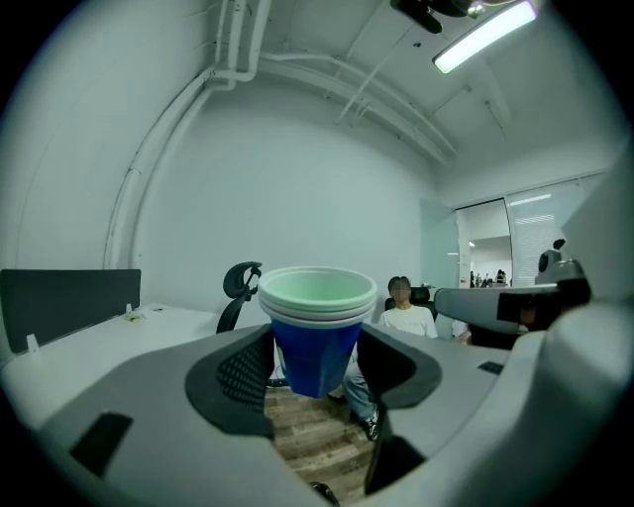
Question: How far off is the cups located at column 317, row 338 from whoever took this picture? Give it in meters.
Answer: I'd say 0.063 meters.

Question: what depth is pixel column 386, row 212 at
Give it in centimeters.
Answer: Roughly 164.3 centimeters.

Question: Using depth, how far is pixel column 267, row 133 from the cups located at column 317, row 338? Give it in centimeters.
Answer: They're about 166.0 centimeters apart.

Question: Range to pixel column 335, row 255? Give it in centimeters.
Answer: Approximately 136.2 centimeters.

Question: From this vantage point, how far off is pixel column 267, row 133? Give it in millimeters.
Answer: That's 1146 millimeters.

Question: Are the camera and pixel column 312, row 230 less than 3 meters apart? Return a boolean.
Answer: True

